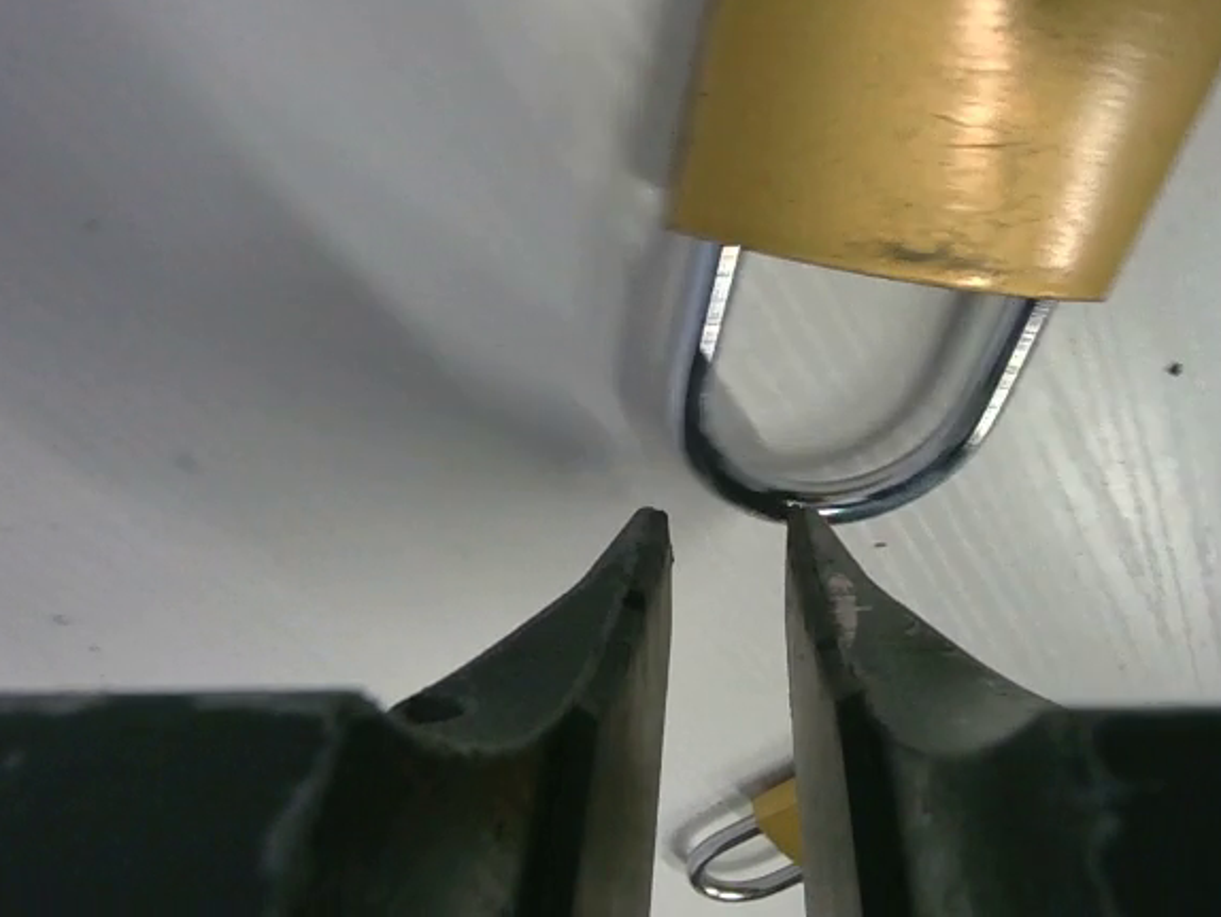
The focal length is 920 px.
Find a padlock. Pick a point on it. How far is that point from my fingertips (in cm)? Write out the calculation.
Where the fingertips would meet: pixel (727, 525), depth ~ 14.9 cm
Padlock: pixel (966, 45), depth ~ 10.3 cm
Forward = object depth - fingertip depth = 10.3 - 14.9 = -4.6 cm
Right of the fingertips ~ 2.7 cm
Down from the fingertips ~ -5.9 cm
Straight-line distance = sqrt(forward**2 + right**2 + down**2) = sqrt((-4.6)**2 + 2.7**2 + (-5.9)**2) = 8.0 cm
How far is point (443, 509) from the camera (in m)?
0.154
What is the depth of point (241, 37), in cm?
10.9
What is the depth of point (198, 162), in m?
0.117
